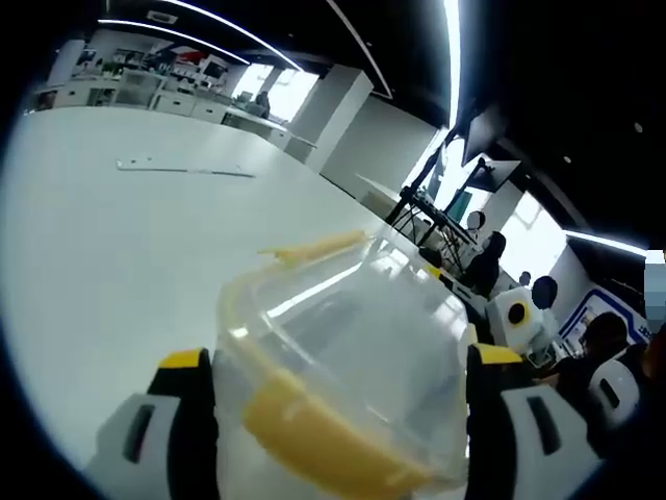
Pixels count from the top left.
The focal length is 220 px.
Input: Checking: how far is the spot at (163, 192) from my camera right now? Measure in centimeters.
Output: About 21.0 centimeters.
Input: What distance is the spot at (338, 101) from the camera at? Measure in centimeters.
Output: Somewhere near 358.7 centimeters.
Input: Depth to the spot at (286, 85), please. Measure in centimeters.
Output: The spot at (286, 85) sits about 462.8 centimeters away.
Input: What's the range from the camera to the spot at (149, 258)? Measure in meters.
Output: About 0.133 meters from the camera.
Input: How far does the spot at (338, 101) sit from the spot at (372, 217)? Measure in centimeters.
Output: ~397.7 centimeters
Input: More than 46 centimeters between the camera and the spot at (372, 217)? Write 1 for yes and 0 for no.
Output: 1
